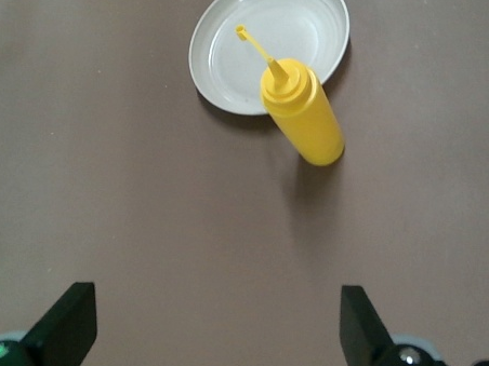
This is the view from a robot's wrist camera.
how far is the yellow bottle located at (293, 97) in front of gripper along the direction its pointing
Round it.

approximately 0.15m

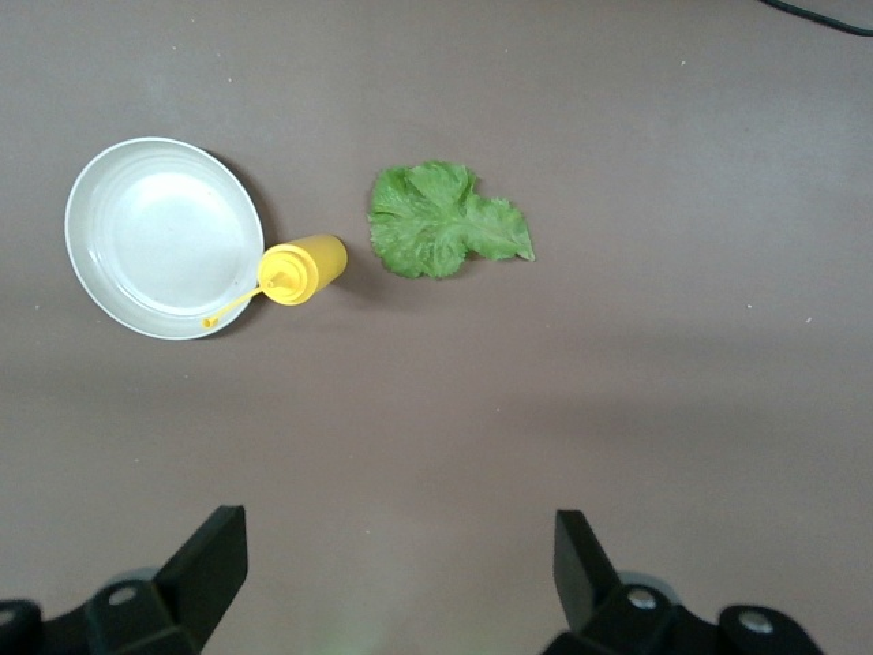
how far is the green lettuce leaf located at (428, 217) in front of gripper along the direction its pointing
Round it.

approximately 0.37m

